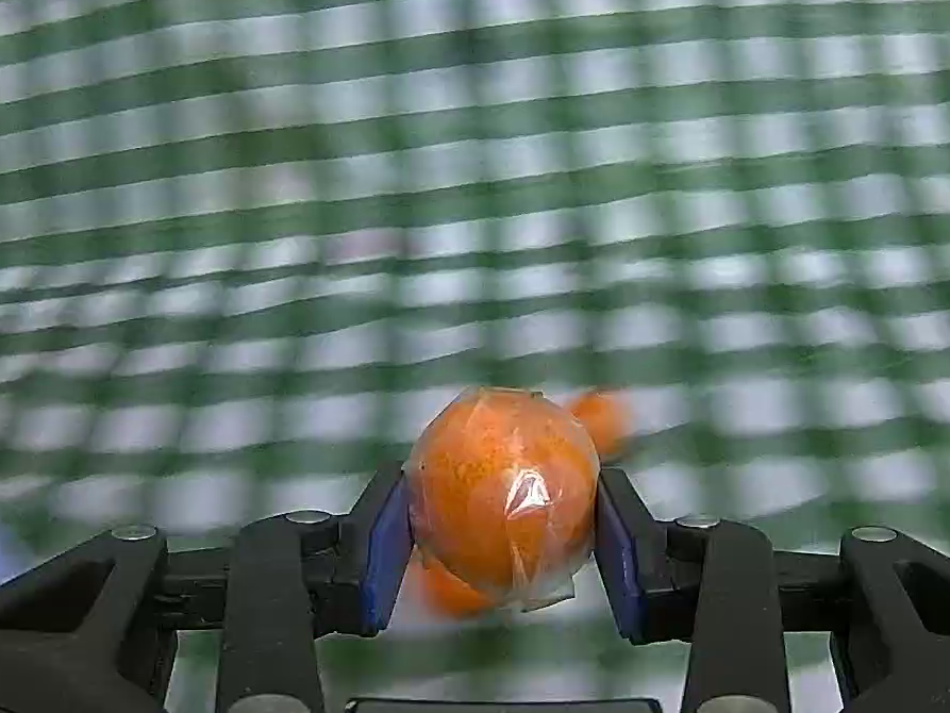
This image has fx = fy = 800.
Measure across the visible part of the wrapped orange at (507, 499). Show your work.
Actual size ≈ 3.9 cm
Edges: (494, 388), (520, 608)
Size in pixels = √((520 − 494)² + (608 − 388)²) = 222 px
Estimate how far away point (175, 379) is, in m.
0.45
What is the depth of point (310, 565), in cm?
9.5
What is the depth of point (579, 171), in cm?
55.1
